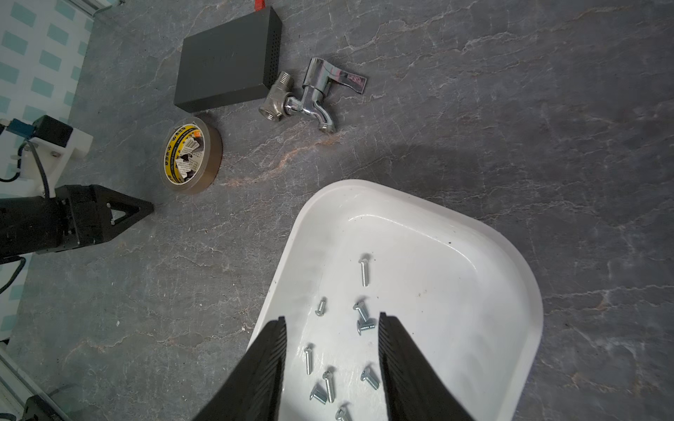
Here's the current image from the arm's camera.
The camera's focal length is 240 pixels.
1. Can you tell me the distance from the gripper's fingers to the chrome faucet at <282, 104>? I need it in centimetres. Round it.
about 24 centimetres
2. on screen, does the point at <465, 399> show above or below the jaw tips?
below
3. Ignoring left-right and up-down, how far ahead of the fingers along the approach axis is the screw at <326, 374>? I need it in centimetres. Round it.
about 7 centimetres
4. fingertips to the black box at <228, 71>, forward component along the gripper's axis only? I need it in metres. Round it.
about 0.29 metres
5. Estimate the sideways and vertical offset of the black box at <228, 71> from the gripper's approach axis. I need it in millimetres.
left: 140 millimetres; up: 94 millimetres
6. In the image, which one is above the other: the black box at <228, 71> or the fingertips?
the black box at <228, 71>
